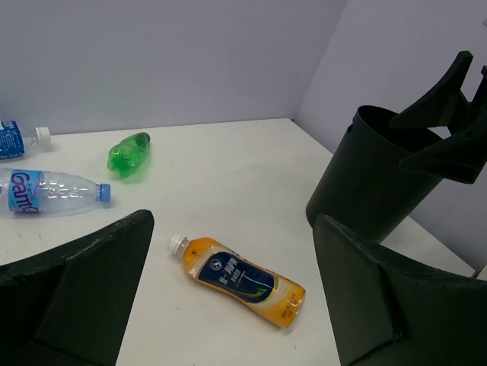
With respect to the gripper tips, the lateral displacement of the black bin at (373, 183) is 23.2 cm right.
